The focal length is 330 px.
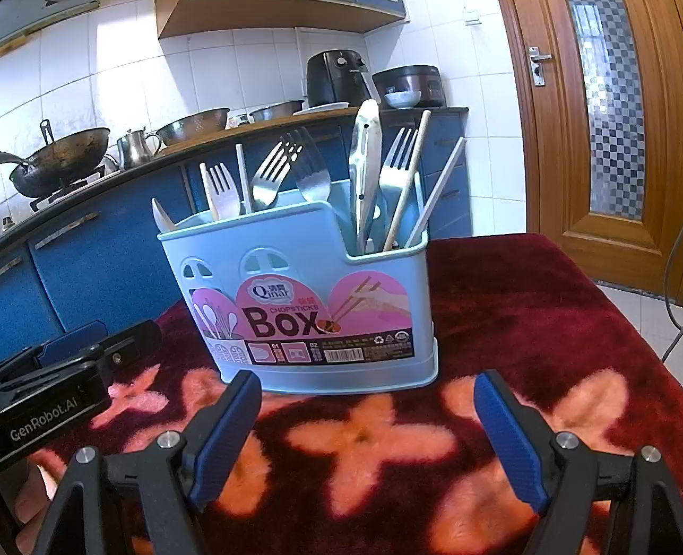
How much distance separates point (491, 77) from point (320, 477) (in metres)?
1.555

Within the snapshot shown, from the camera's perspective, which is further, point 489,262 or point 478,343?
point 489,262

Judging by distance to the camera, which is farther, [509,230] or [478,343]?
[509,230]

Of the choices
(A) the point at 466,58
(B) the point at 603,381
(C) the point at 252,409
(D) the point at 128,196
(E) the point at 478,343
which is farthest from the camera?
(A) the point at 466,58

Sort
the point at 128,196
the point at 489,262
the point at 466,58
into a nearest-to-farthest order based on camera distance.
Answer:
the point at 489,262 < the point at 128,196 < the point at 466,58

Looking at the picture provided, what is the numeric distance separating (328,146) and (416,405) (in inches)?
31.83

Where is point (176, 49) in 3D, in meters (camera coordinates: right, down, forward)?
(-0.642, -0.863, 0.894)

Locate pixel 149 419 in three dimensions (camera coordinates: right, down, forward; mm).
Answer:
(-168, 119, 225)

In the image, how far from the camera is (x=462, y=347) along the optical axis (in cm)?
24.8

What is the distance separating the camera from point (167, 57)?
2.893 feet

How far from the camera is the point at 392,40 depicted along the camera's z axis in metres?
1.363

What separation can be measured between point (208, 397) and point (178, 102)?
115.2 centimetres

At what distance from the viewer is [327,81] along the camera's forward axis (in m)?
1.066

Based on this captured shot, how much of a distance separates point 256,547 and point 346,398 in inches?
4.95

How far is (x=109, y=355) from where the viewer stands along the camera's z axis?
12.2cm

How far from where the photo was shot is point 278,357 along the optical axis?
23.1 cm

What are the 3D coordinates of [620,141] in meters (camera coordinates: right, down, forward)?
(1.086, -0.560, 0.849)

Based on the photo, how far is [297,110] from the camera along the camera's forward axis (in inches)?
41.66

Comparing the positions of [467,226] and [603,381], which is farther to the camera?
[467,226]

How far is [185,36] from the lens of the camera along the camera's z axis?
0.894m

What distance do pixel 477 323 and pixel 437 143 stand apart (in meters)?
1.155

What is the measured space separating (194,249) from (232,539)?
184 mm

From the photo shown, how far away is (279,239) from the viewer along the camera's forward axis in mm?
188
